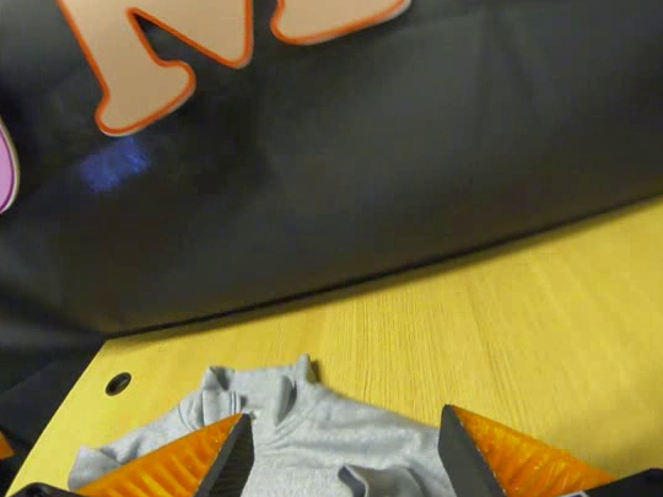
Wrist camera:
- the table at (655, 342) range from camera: 250 millimeters
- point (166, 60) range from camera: 290 millimeters
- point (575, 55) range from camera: 264 millimeters
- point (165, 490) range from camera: 79 millimeters
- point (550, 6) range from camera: 243 millimeters
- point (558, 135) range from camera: 311 millimeters
